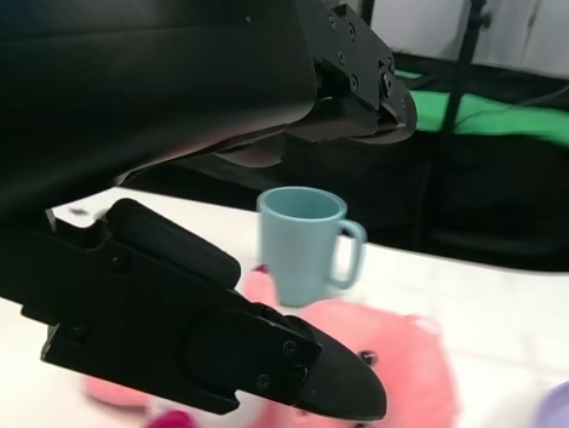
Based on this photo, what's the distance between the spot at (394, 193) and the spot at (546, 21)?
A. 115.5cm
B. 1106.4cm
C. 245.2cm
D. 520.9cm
A
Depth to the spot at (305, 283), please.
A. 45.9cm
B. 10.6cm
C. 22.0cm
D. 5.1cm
A
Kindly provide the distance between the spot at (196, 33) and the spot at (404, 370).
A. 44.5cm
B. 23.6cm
B
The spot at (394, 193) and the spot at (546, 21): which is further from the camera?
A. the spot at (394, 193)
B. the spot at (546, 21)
B
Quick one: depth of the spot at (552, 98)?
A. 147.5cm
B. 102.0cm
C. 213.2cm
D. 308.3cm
B
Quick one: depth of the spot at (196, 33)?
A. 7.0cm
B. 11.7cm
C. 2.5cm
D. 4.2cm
A
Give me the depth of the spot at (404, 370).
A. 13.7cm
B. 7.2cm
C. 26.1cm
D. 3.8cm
C
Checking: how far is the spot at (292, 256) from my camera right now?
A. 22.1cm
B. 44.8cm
B
